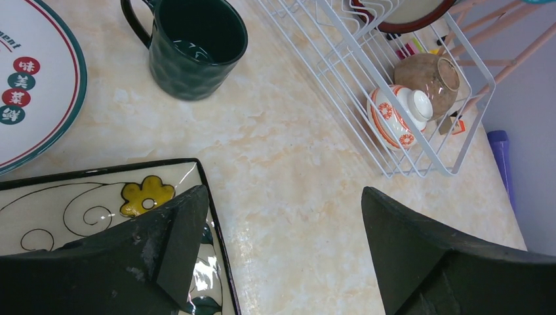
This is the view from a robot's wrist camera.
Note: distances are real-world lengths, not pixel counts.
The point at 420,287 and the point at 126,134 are 0.292 m apart.
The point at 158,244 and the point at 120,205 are 0.194 m apart.
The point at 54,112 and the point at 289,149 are 0.254 m apart.
